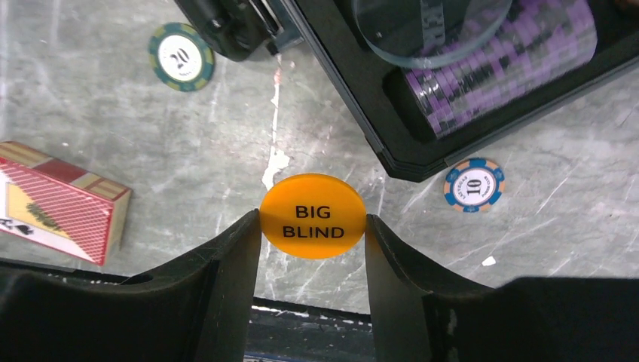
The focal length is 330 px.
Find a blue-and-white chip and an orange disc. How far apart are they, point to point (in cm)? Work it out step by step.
Blue-and-white chip: at (475, 185), depth: about 22.1 cm
Orange disc: at (311, 209), depth: about 14.2 cm
Offset across the image: about 10.8 cm
Depth offset = 22.1 - 14.2 = 7.9 cm
Distance = sqrt(offset across the image^2 + depth offset^2) = sqrt(10.8^2 + 7.9^2) = 13.4 cm
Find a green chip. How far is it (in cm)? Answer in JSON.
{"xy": [180, 53], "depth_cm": 19.7}
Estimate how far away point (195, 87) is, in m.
0.206
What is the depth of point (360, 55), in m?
0.144
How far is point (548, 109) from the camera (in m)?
0.148
